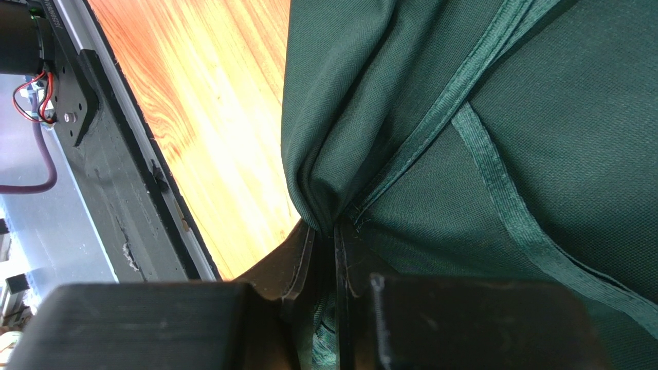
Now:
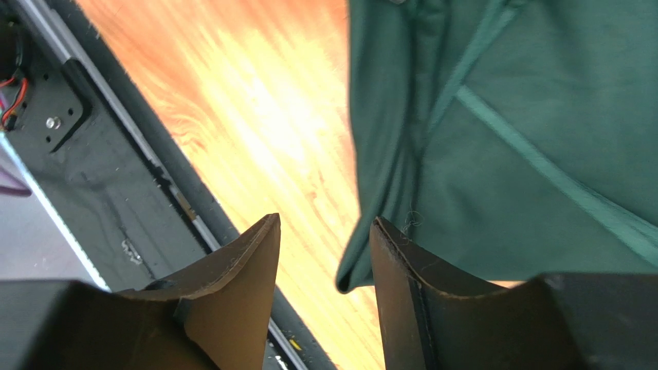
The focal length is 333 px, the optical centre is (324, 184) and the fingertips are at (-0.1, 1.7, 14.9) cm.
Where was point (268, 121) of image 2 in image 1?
[233, 126]
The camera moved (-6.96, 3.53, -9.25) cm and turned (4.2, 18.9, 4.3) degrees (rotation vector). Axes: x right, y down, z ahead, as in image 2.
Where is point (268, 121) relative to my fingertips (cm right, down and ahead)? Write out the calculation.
Same point in image 1: (233, 126)
Lens distortion: small
Corrected for the turn = (233, 126) rotated by (-4.2, -18.9, -4.3) degrees = (96, 156)
Parallax in x = 96 - 268 = -172 px
Pixels from centre = 96 - 324 = -228 px
Depth = (focal length × move right - pixels from centre × move ahead) / parallax = (333 × (-6.96) - (-228) × (-9.25)) / (-172) = (-2317.68 - 2109) / (-172) = -4426.68 / (-172) = 25.7 cm
Right of the camera = (x - centre x) × depth / focal length = (268 - 324) × 25.7 / 333 = -4.3 cm
Down from the camera = (y - centre y) × depth / focal length = (121 - 184) × 25.7 / 333 = -4.9 cm
Offset = (right, down, depth) - fingertips = (-4.3, -4.9, 25.7) - (-0.1, 1.7, 14.9) = (-4.2, -6.6, 10.8) cm
If I closed now, would that point be between the fingertips? no
